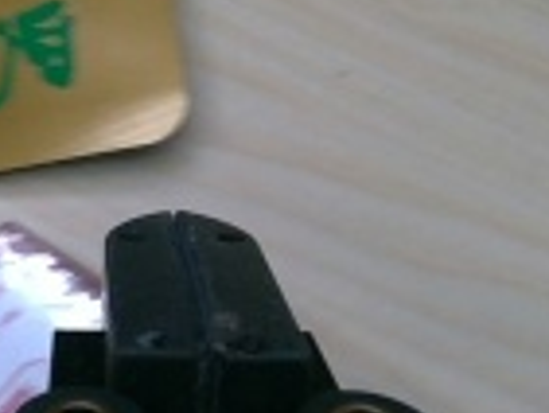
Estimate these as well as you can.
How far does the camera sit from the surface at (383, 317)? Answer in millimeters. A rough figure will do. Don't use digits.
One hundred seventy-four millimetres.
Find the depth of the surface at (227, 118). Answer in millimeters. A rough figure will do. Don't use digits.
One hundred ninety-eight millimetres.
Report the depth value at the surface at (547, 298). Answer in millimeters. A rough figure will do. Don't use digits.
One hundred eighty millimetres.
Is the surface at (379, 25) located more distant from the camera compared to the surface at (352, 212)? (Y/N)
Y.
